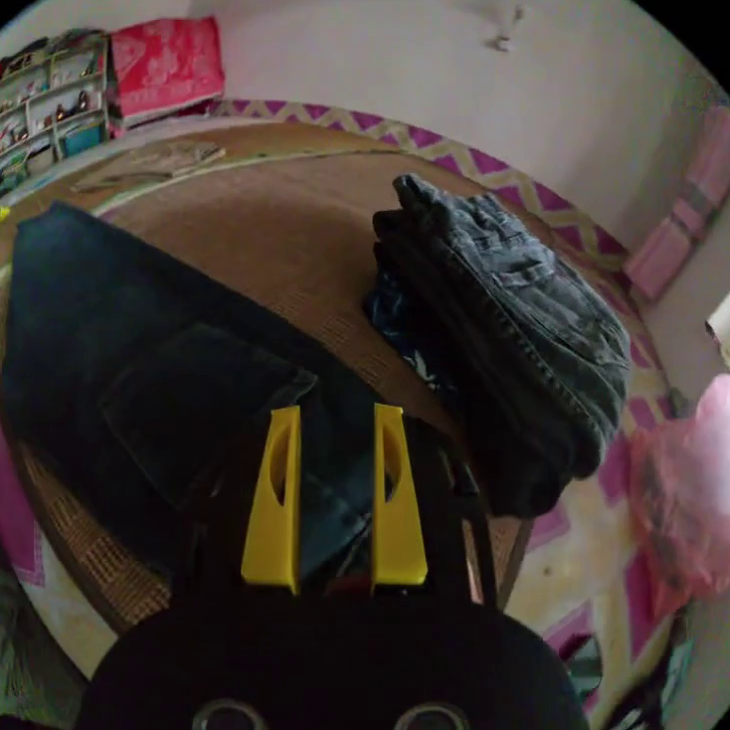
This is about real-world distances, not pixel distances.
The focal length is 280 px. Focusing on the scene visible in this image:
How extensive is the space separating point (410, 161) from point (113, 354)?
150.8 centimetres

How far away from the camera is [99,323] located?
263 mm

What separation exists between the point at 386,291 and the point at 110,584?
43.1cm

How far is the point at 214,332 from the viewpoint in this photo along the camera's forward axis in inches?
11.50

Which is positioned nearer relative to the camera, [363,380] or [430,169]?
[363,380]

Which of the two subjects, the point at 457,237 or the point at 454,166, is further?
the point at 454,166

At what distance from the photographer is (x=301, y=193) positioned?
24.84 inches

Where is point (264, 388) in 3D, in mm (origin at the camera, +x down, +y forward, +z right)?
(21, 259, -96)

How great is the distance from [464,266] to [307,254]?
0.918 feet

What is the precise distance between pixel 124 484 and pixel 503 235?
1.710ft

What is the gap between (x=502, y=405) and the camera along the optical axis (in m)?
0.259

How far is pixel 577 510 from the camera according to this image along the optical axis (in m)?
0.293

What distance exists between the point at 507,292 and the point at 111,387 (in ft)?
1.359

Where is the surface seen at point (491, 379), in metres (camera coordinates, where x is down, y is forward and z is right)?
(0.011, 0.265, 0.124)

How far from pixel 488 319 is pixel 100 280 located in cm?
52.0

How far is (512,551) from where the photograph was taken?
24.1cm

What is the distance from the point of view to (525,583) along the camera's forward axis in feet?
0.730

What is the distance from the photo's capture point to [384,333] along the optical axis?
0.369 metres

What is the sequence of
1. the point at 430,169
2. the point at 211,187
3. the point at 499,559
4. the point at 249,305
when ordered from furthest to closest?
the point at 430,169
the point at 211,187
the point at 249,305
the point at 499,559

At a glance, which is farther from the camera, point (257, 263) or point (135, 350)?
point (257, 263)

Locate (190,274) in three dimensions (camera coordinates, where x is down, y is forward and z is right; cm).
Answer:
(-13.6, 35.0, -24.2)

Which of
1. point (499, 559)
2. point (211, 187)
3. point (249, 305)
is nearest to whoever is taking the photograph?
point (499, 559)

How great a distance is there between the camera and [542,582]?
0.739 ft
